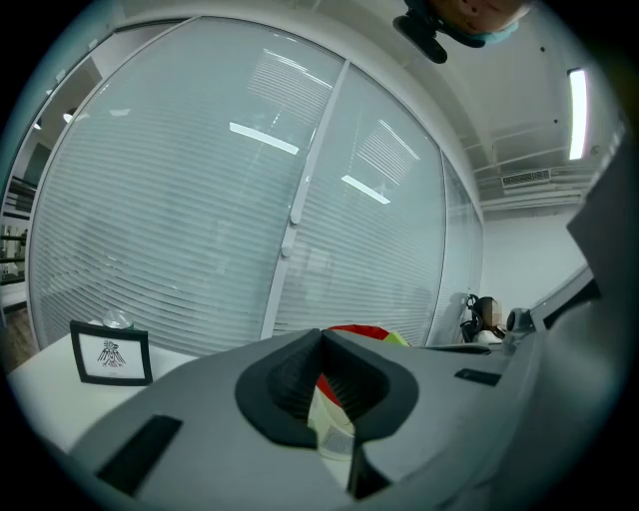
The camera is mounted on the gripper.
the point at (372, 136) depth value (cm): 58
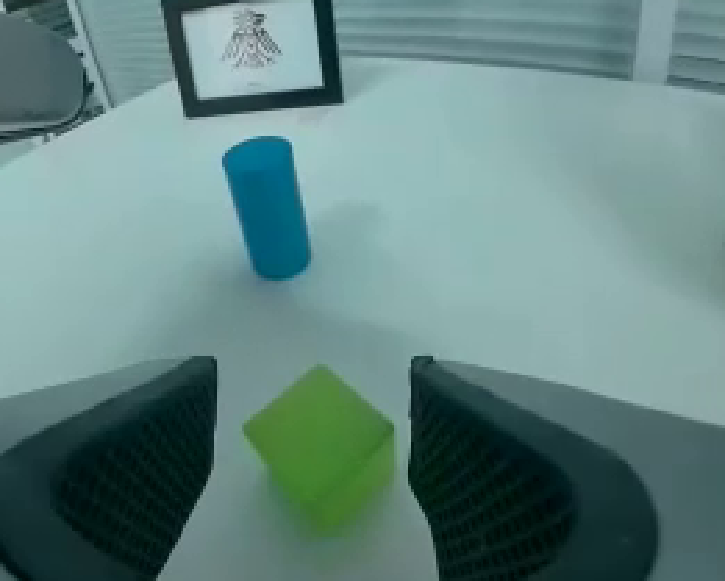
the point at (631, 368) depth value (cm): 15
